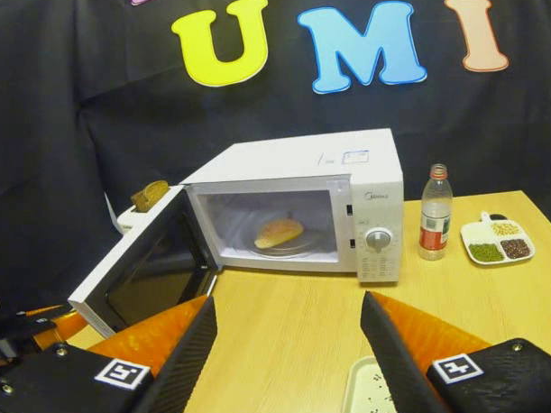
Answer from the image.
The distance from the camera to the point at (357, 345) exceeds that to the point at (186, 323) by 10.7 inches.
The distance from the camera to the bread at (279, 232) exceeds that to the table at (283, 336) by 8.6 inches.
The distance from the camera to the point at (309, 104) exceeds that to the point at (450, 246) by 9.2 inches.
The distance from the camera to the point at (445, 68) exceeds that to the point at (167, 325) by 19.5 inches.
